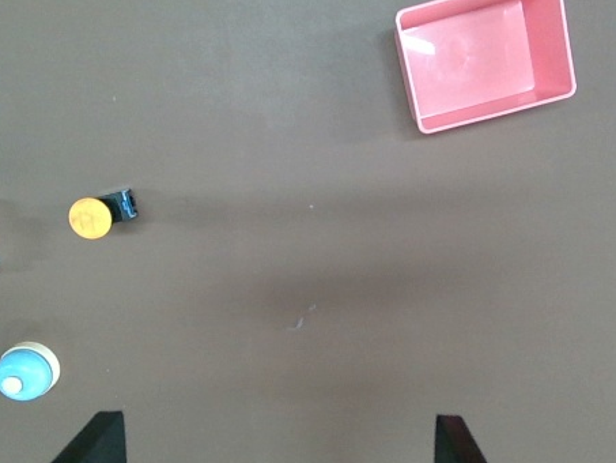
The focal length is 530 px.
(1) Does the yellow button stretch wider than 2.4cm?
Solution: Yes
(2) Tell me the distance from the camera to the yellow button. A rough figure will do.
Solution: I'd estimate 49cm.
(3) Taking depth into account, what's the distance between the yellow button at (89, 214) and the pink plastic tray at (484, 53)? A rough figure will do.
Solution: That's roughly 41cm.
